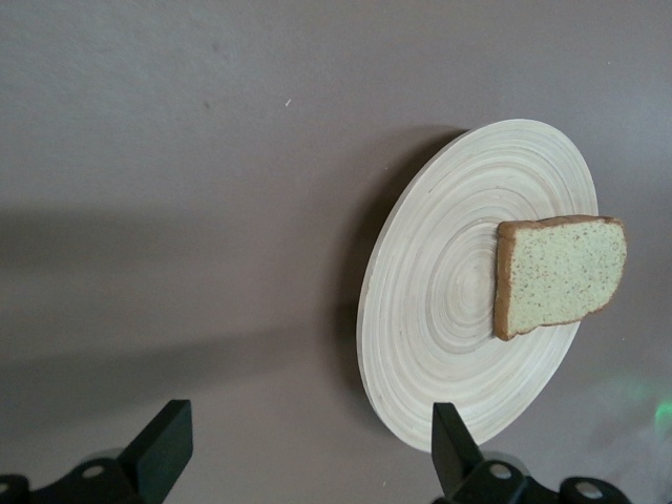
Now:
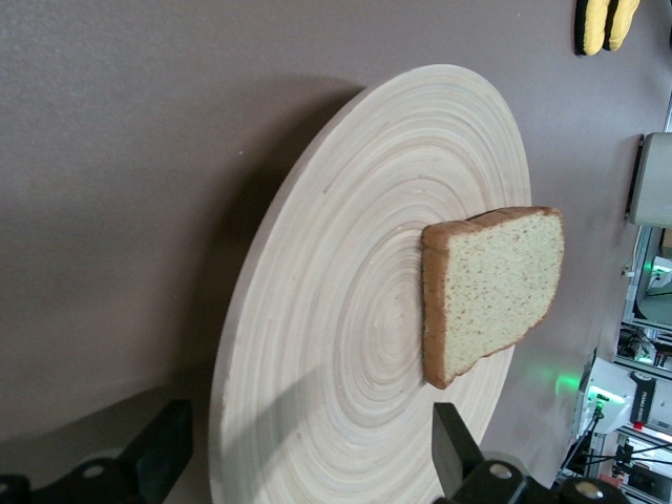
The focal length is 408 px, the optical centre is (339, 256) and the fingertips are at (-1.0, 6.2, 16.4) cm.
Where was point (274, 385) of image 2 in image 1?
[391, 296]
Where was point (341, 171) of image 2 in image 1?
[440, 181]
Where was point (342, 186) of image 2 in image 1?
[440, 190]
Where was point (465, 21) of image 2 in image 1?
[551, 77]
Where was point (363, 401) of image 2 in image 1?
[444, 331]
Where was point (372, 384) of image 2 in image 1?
[451, 322]
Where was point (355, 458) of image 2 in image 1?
[434, 367]
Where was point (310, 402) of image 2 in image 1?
[409, 317]
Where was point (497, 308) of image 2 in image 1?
[556, 289]
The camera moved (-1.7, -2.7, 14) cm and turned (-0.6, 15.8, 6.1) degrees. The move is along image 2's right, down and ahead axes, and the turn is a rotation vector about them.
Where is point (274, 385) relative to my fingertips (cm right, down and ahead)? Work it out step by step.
Same point in image 1: (391, 296)
Lens distortion: small
With the camera's turn undone = (391, 296) rotated by (0.6, -15.8, -6.1) degrees = (282, 292)
Parallax in y = 292 - 385 = -93 px
Pixels from centre = 292 - 256 = 36 px
Depth = (focal length × move down - pixels from centre × move ahead) / parallax = (408 × (-2.7) - 36 × 14) / (-93) = (-1101.6 - 504) / (-93) = -1605.6 / (-93) = 17.3 cm
Right of the camera = (x - centre x) × depth / focal length = (274 - 339) × 17.3 / 408 = -2.8 cm
Down from the camera = (y - centre y) × depth / focal length = (385 - 256) × 17.3 / 408 = 5.5 cm
Offset = (right, down, depth) - fingertips = (-2.8, 5.5, 17.3) - (-1.0, 6.2, 16.4) = (-1.8, -0.7, 0.9) cm
Between the fingers? maybe
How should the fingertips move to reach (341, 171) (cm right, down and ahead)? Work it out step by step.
Same point in image 1: (440, 181)
Lens distortion: small
With the camera's turn undone = (440, 181) rotated by (0.6, -15.8, -6.1) degrees = (317, 174)
Parallax in x = 317 - 341 = -24 px
Pixels from centre = 317 - 339 = -22 px
Depth = (focal length × move right - pixels from centre × move ahead) / parallax = (408 × (-1.7) - (-22) × 14) / (-24) = (-693.6 - (-308)) / (-24) = -385.6 / (-24) = 16.1 cm
Right of the camera = (x - centre x) × depth / focal length = (341 - 339) × 16.1 / 408 = 0.1 cm
Down from the camera = (y - centre y) × depth / focal length = (171 - 256) × 16.1 / 408 = -3.4 cm
Offset = (right, down, depth) - fingertips = (0.1, -3.4, 16.1) - (-1.0, 6.2, 16.4) = (1.1, -9.6, -0.3) cm
Between the fingers? no
